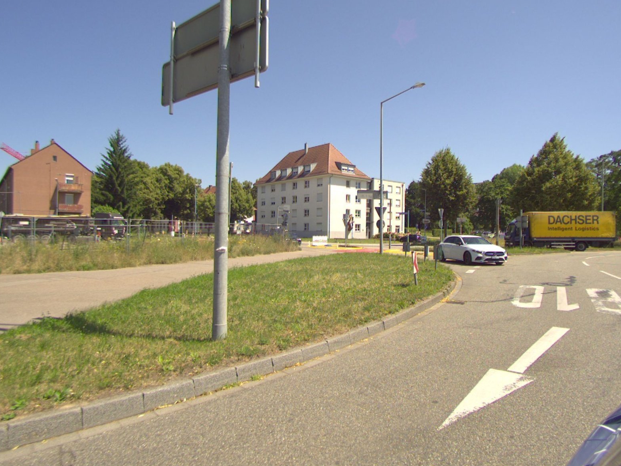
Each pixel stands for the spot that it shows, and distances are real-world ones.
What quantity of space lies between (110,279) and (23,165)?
5162cm

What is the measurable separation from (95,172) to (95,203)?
4390 mm

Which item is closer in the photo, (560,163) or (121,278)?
(121,278)

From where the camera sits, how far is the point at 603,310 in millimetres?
7836

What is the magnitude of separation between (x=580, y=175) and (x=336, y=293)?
4148 cm

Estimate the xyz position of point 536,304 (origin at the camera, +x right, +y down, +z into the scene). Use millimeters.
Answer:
(4711, 1425, 8522)

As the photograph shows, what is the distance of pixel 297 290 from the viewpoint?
10143mm

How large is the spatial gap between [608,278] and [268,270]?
422 inches

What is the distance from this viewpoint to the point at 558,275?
45.1 feet

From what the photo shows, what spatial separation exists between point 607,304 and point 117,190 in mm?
72867

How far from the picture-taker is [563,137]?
144ft

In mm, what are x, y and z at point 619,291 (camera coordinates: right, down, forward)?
(7632, 1385, 10187)

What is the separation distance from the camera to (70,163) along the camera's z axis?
5471 centimetres

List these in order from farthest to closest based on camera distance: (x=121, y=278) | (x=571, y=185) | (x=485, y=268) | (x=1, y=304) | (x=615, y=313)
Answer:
(x=571, y=185)
(x=485, y=268)
(x=121, y=278)
(x=1, y=304)
(x=615, y=313)

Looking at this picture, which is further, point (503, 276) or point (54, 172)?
point (54, 172)

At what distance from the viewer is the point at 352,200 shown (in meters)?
74.8

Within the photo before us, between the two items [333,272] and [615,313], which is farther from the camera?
[333,272]

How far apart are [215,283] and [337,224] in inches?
2446

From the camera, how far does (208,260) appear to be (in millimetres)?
19451

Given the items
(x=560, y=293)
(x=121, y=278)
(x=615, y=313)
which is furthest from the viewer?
(x=121, y=278)

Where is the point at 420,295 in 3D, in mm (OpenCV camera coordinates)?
(2268, 1249, 8333)

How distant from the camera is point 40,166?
52371 millimetres

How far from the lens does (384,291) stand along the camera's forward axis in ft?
29.5
